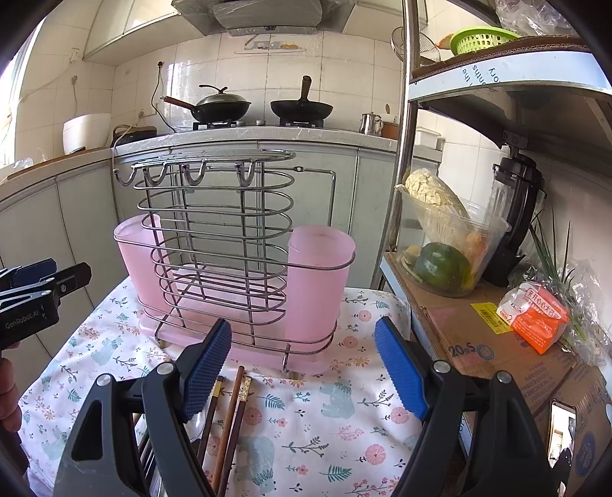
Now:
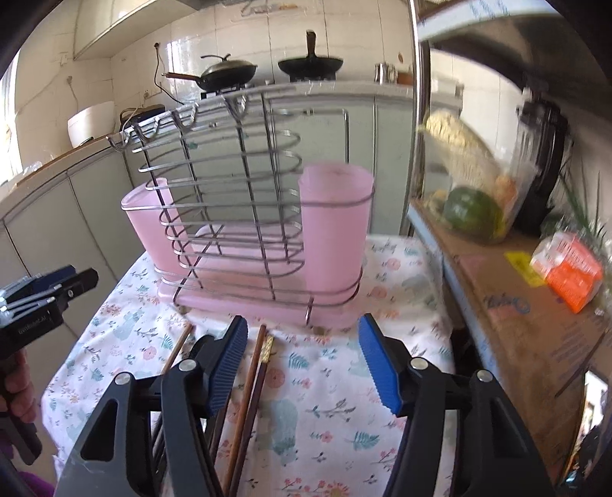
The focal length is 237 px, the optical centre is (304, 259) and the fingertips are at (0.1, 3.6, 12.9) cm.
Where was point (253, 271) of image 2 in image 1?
[235, 317]
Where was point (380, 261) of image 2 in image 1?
[352, 312]
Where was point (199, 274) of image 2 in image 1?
[182, 313]
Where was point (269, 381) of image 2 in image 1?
[247, 419]
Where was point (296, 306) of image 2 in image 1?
[273, 351]
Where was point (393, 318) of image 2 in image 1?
[362, 366]
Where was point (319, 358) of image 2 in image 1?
[294, 399]
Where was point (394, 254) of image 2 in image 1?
[366, 306]
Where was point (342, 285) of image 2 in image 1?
[318, 335]
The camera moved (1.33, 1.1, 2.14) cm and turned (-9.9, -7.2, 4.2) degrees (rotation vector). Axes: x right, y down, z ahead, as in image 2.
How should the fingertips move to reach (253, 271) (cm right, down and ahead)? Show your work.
Same point in image 1: (235, 317)
Lens distortion: too large to triangulate
Depth ≈ 28.8 cm
Right of the camera ≈ -6.4 cm
Down from the camera ≈ 1.5 cm
Offset = (right, down, depth) - fingertips = (-6.4, 1.5, 28.8) - (0.1, 3.6, 12.9) = (-6.5, -2.1, 15.9) cm
Is that point where the fingertips would close? no
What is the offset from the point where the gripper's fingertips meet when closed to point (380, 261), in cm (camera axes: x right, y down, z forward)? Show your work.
Same point in image 1: (352, 312)
Lens distortion: small
Without the rotation = (352, 312) rotated by (9.9, 7.2, -4.2) degrees = (385, 266)
Disparity in x = 385 - 380 = 5 px, too small to triangulate
Depth ≈ 32.8 cm
Right of the camera ≈ 10.9 cm
Down from the camera ≈ 0.2 cm
Offset = (right, down, depth) - fingertips = (10.9, 0.2, 32.8) - (0.1, 3.6, 12.9) = (10.8, -3.4, 19.9) cm
Is that point where the fingertips would close? no
